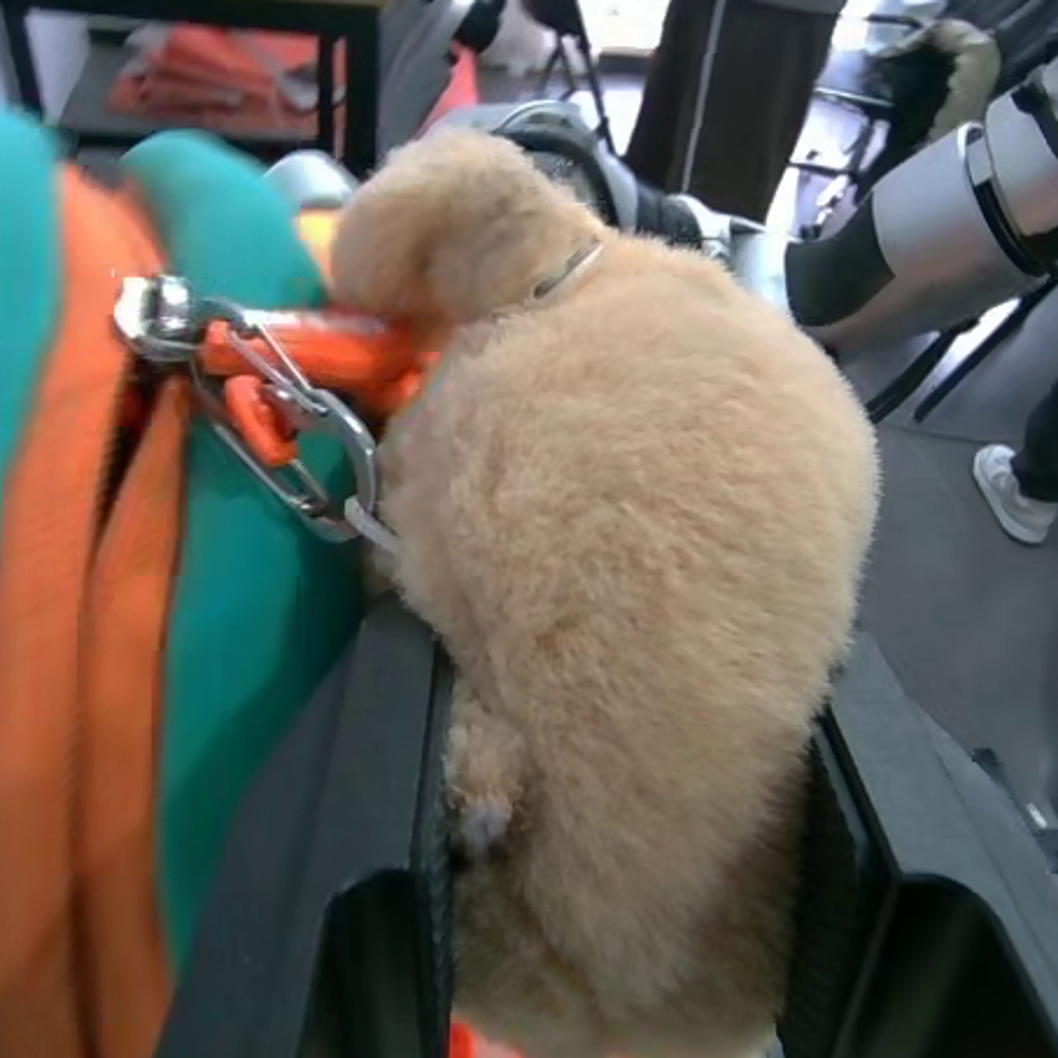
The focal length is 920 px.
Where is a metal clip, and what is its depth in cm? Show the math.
Position in the image: (164, 322)
Opposite edges: (216, 432), (292, 360)
Span in the image = √((292 − 216)² + (432 − 360)²) = 105 px
Actual span ≈ 1.0 cm
Depth = focal length × actual span / span in the image = 920 × 1.0 / 105 = 8.8 cm
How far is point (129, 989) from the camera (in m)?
0.078
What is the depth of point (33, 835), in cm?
7.7
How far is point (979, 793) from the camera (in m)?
0.067
